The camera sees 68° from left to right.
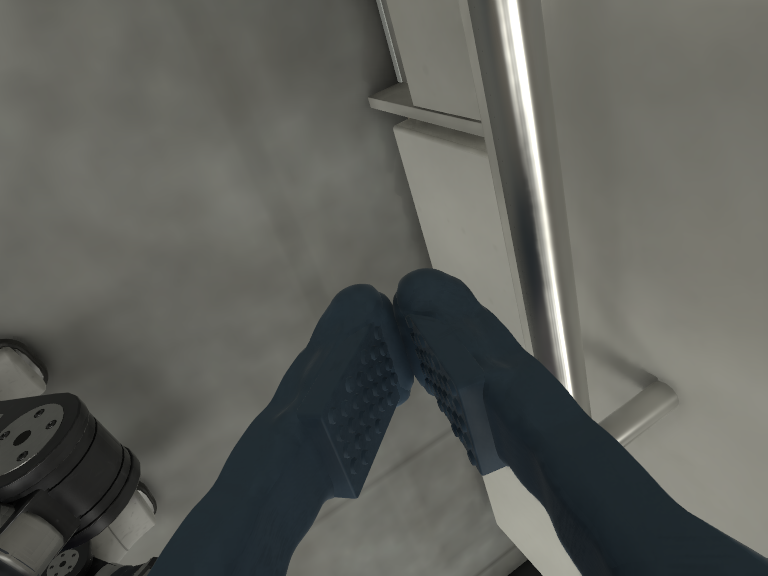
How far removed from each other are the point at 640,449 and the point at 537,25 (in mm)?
163

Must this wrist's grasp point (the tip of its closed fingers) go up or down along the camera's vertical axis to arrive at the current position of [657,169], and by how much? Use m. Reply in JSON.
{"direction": "up", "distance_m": 0.037}

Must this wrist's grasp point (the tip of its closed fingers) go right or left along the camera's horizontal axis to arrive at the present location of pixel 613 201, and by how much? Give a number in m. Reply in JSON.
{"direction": "right", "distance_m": 0.057}

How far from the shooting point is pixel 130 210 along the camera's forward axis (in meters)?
0.84

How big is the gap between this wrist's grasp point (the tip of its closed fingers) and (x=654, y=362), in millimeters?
87

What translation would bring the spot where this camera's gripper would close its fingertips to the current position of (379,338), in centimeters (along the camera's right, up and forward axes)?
(-0.6, -0.2, -1.5)

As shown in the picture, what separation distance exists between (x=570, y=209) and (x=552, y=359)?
5.7 centimetres

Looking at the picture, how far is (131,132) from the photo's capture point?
0.80 m

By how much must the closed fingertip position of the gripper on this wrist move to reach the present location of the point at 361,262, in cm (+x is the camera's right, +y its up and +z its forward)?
(-4.7, 5.7, 93.3)

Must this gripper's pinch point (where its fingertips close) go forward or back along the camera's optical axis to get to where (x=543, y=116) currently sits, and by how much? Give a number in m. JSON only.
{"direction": "back", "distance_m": 0.033}

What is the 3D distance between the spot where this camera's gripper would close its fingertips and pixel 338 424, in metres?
0.04

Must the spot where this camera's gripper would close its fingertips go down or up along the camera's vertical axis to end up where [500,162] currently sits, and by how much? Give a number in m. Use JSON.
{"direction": "up", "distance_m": 0.034}

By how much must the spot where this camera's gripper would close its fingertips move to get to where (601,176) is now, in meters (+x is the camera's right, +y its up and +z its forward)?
(0.054, 0.039, 0.017)

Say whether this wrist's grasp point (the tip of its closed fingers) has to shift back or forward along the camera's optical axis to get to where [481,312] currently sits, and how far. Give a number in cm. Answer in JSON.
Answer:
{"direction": "back", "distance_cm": 2.3}

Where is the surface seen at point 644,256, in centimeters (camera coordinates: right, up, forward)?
(7.1, 0.9, 15.3)

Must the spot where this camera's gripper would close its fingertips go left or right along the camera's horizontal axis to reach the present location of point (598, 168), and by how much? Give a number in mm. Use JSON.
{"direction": "right", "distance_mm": 53}

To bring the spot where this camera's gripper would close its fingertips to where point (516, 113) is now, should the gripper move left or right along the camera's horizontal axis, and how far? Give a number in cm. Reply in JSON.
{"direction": "right", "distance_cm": 1.9}

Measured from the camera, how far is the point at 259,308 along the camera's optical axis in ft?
3.29

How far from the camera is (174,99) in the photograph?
2.661 ft

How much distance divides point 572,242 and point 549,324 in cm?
5.8
